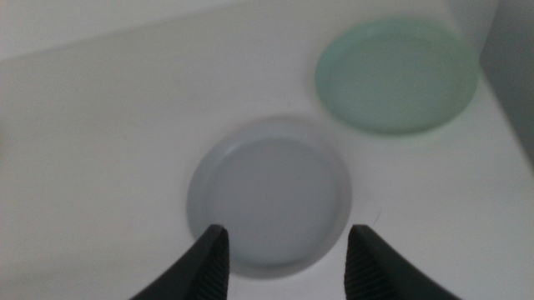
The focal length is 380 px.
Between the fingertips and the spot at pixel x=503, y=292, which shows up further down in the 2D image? The spot at pixel x=503, y=292.
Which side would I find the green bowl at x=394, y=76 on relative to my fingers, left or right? Right.
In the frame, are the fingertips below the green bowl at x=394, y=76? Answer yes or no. Yes.
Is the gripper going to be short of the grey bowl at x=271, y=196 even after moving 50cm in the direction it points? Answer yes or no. No.
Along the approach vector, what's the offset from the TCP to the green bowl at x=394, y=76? 35.9cm.
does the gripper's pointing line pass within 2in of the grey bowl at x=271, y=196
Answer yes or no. No.
